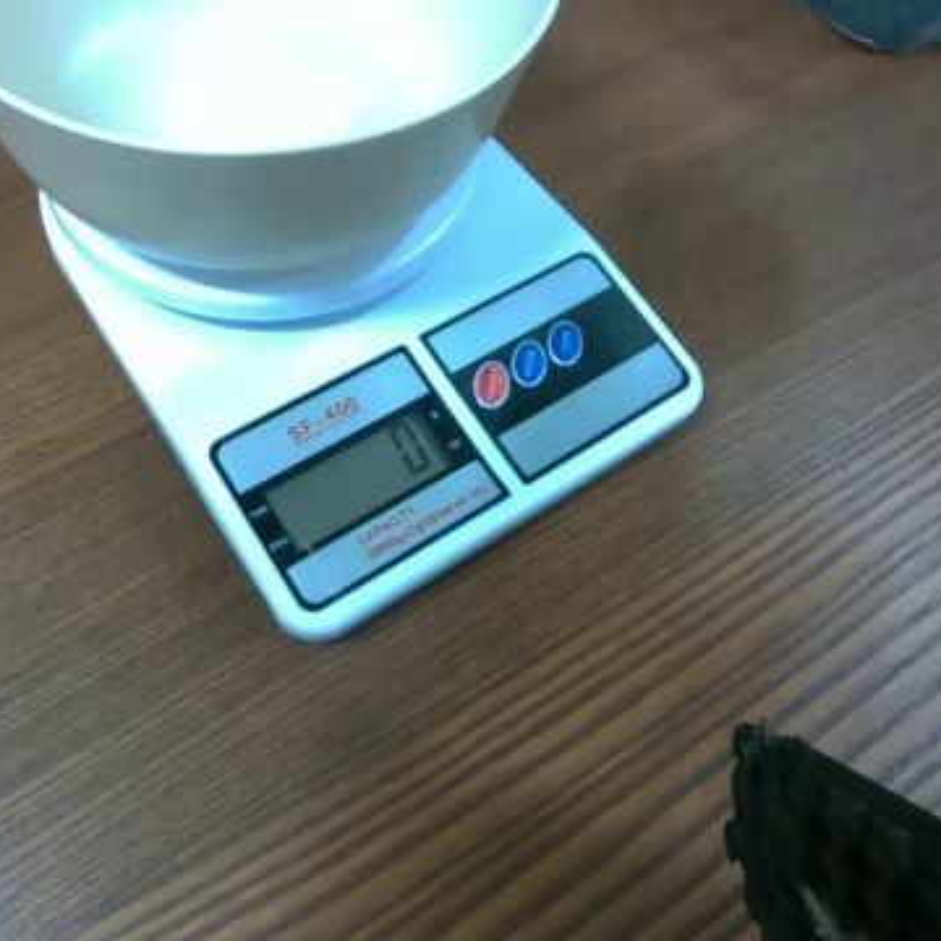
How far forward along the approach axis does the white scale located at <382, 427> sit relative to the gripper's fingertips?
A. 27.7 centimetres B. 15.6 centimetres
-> B.
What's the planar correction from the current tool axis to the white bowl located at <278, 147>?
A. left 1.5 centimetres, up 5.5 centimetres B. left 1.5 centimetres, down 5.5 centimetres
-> A.
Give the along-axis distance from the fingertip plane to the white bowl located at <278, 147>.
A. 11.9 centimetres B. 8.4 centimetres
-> A.
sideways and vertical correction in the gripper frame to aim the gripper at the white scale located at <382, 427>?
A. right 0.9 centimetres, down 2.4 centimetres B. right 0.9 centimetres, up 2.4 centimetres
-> A.
